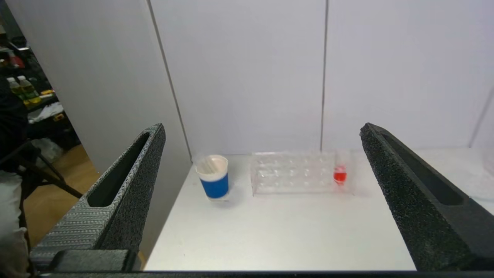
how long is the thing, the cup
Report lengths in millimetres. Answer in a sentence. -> The maximum extent of the cup is roughly 109 millimeters.
